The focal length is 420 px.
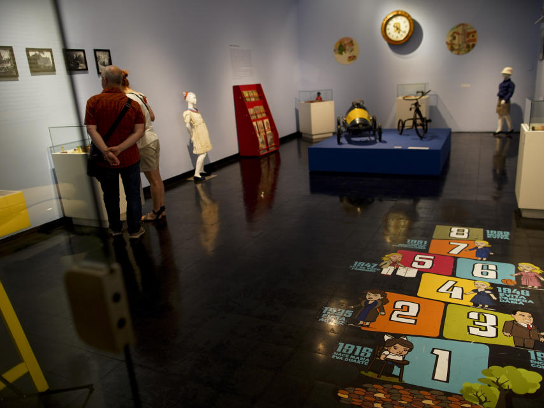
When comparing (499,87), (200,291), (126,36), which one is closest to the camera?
(200,291)

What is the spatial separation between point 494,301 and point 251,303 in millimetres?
1826

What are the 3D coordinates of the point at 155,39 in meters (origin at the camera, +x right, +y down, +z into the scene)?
(-1.97, -2.81, 7.17)

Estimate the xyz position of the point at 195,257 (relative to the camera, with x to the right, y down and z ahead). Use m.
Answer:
(-0.77, 0.54, 4.23)

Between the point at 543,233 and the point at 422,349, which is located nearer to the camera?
the point at 422,349

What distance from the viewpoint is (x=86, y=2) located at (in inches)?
231

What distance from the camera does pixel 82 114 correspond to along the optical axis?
5.93 m

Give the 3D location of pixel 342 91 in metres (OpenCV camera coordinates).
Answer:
(2.09, -3.31, 12.22)

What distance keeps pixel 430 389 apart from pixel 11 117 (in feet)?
8.38

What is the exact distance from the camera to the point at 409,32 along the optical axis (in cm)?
1081

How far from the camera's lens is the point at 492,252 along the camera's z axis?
3.85 m

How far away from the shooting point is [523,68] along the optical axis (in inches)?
395

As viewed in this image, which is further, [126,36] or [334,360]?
[126,36]

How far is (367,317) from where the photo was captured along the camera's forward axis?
2.95m

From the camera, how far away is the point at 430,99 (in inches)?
446

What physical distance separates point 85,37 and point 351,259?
4.86 m

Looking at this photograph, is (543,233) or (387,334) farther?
(543,233)

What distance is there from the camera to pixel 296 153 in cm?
978

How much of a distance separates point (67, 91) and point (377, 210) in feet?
13.3

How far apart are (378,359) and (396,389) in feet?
0.86

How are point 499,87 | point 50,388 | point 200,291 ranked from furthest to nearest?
point 499,87, point 200,291, point 50,388

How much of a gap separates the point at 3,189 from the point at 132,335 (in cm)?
154

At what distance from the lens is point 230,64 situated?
367 inches
